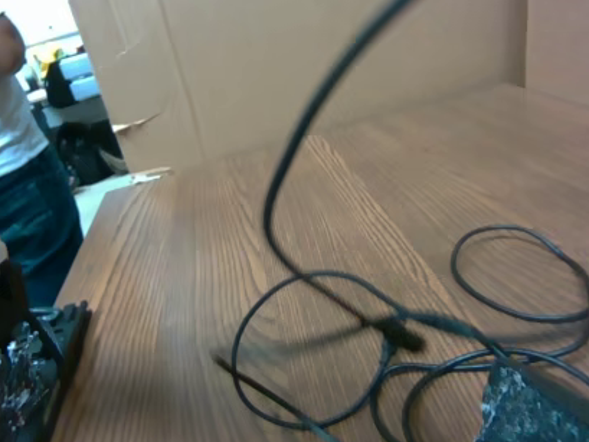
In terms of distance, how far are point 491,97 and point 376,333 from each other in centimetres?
64.1

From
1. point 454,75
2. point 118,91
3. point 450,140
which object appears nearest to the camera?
point 450,140

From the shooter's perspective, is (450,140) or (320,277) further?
(450,140)

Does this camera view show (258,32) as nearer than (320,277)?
No

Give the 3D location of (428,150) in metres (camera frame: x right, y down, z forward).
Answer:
(0.204, -0.109, 0.731)

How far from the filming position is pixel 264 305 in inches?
18.81

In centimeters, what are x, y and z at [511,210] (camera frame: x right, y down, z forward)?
(24.2, -1.2, 54.0)

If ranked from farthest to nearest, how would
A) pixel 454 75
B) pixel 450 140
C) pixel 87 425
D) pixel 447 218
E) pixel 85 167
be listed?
pixel 85 167, pixel 454 75, pixel 450 140, pixel 447 218, pixel 87 425

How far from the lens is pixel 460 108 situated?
2.828ft

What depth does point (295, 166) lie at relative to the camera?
78.2cm

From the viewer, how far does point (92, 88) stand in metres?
1.23

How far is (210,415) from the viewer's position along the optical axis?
14.60 inches

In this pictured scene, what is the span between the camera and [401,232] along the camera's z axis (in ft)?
1.79

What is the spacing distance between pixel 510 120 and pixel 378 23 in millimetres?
286

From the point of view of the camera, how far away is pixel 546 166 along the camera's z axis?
24.20 inches

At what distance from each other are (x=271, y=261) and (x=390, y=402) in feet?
0.77

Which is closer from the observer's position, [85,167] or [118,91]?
[118,91]

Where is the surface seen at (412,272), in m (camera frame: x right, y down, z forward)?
(0.117, 0.051, 0.479)

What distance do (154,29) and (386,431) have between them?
713 millimetres

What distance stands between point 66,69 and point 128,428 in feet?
3.63

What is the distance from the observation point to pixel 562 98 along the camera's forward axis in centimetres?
80.1

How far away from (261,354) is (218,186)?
1.346 feet

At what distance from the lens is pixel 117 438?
36.8cm
